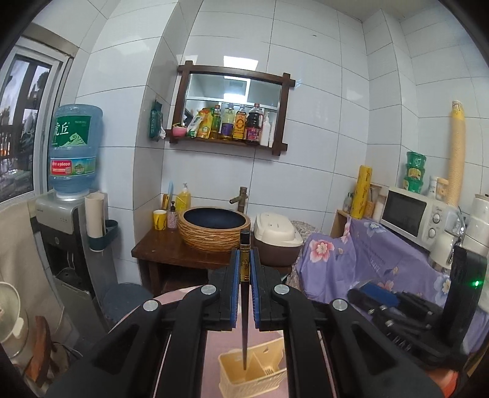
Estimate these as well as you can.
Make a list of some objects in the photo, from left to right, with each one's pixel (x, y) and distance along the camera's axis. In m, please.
1. yellow cup: [159, 216]; 1.024 m
2. yellow soap bottle: [183, 200]; 1.119 m
3. wood framed mirror: [200, 87]; 1.026 m
4. woven vessel sink: [208, 229]; 0.812 m
5. white brown plastic container: [278, 243]; 0.784 m
6. purple floral tablecloth: [327, 267]; 0.826 m
7. yellow cylindrical canister: [360, 198]; 1.076 m

